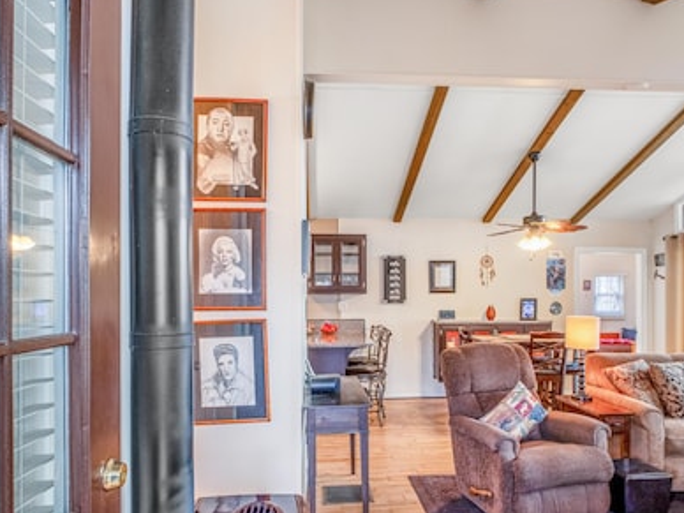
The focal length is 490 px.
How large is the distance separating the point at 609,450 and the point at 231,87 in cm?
320

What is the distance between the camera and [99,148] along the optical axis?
90 cm

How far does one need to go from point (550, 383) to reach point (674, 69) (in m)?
2.78

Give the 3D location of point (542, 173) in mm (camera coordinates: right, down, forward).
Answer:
(2350, -941, 5882)

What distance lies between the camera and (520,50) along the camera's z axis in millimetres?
3345

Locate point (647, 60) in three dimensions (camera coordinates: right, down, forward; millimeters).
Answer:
(2039, -1282, 3403)

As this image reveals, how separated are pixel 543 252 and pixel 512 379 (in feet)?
13.4

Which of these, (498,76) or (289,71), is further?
(498,76)

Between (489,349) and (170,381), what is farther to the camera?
(489,349)

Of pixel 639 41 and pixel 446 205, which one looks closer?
pixel 639 41

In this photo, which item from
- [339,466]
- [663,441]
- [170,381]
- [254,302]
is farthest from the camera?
[339,466]

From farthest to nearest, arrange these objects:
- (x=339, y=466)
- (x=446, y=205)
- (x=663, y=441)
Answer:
1. (x=446, y=205)
2. (x=339, y=466)
3. (x=663, y=441)

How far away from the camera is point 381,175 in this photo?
5836 millimetres

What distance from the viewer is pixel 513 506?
2.72 meters

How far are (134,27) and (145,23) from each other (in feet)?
0.09

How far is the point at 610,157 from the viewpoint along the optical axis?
564cm

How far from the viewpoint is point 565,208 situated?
6.70m

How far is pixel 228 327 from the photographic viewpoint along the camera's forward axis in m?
2.18

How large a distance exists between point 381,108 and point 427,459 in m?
3.20

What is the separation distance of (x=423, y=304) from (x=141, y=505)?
19.0 feet

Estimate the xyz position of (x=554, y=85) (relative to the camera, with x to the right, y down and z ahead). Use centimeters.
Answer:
(146, -115, 349)

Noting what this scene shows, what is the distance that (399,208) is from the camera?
6503 millimetres

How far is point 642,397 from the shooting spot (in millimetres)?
3543
